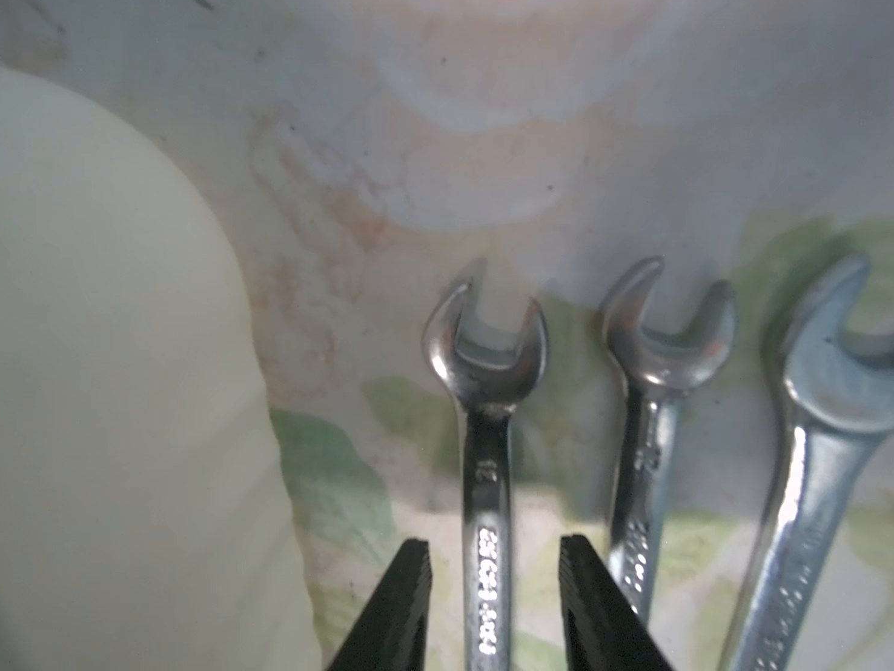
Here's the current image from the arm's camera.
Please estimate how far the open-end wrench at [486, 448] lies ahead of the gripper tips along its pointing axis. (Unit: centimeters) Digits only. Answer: 1.2
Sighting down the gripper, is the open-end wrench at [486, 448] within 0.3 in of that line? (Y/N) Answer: N
